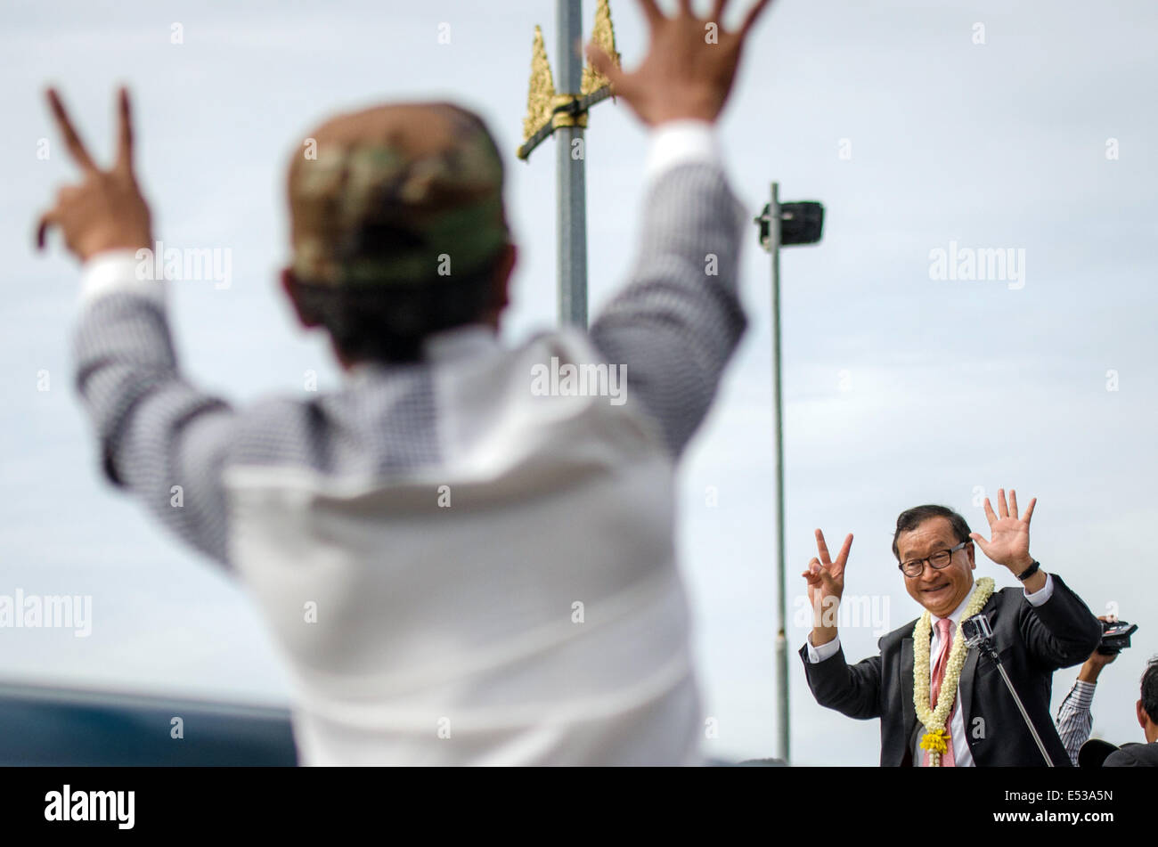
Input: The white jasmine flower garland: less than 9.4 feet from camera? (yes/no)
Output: no
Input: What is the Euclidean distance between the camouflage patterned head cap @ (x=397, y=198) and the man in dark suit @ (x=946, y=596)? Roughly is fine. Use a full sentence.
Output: The actual distance between the camouflage patterned head cap @ (x=397, y=198) and the man in dark suit @ (x=946, y=596) is close to 7 feet.
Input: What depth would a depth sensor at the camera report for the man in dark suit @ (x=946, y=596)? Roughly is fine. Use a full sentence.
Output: In camera coordinates, the man in dark suit @ (x=946, y=596) has a depth of 13 feet.
